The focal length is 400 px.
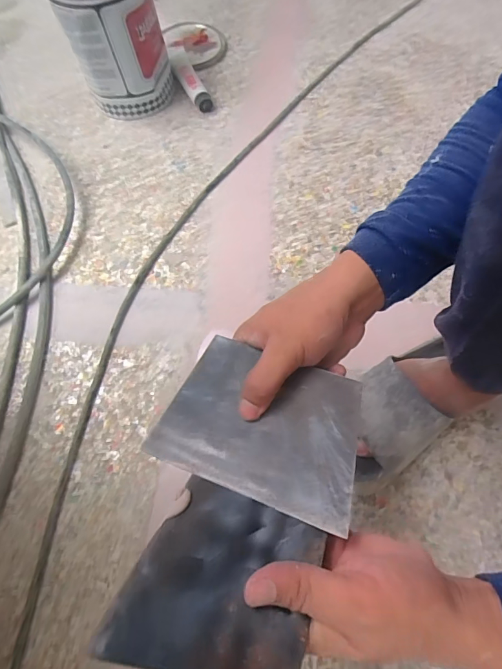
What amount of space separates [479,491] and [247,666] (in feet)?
1.36

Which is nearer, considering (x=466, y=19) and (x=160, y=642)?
(x=160, y=642)

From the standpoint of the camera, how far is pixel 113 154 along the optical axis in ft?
2.49

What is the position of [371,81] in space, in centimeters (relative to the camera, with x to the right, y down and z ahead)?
(25.4, -52.8, 79.4)

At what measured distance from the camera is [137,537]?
50.9 centimetres

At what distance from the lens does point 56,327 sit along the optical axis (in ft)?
2.06

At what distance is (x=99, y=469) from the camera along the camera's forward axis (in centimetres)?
54.1

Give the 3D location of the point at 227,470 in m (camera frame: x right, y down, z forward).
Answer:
(-0.014, 0.091, 0.275)

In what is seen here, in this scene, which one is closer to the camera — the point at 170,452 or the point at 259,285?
the point at 170,452

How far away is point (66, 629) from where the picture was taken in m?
0.48

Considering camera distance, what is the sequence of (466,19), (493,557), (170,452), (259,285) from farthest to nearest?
(466,19) > (259,285) > (493,557) > (170,452)

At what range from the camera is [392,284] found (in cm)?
29.5

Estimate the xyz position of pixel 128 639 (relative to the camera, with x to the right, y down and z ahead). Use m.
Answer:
(-0.056, 0.141, 0.196)

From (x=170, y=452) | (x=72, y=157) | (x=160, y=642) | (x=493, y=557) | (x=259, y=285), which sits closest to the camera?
(x=160, y=642)

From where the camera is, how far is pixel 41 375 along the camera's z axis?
1.970 feet

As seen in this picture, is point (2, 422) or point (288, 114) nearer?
point (2, 422)

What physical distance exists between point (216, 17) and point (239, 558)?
1108 mm

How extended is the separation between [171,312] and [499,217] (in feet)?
1.62

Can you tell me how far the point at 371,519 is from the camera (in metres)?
0.49

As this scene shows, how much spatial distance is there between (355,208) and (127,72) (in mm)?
468

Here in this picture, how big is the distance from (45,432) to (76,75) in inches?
28.91

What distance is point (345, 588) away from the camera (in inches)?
8.06

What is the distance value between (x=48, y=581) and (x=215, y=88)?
0.88 meters
